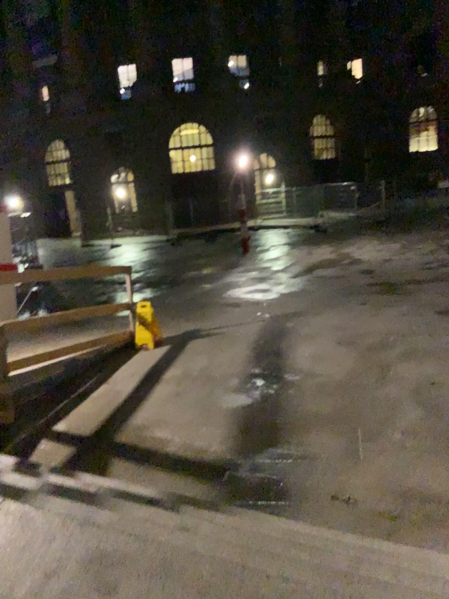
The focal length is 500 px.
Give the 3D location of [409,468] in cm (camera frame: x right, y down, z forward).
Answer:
(135, 127, 365)

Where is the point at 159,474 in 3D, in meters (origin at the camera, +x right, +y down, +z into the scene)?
(-0.48, 1.37, 3.76)

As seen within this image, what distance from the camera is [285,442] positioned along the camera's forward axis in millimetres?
4188

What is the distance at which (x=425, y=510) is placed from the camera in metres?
3.20

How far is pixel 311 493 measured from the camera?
3.46 metres

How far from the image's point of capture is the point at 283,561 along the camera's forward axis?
6.29ft

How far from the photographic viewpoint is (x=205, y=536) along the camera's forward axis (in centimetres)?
223

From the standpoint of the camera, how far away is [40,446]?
4418mm

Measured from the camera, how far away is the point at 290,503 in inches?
131

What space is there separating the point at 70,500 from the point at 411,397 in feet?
11.1

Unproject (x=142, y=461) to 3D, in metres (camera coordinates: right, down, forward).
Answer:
(-0.66, 1.36, 4.07)

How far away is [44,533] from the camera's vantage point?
6.74ft

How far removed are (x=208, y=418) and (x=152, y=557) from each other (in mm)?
2836

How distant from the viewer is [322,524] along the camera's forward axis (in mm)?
3102
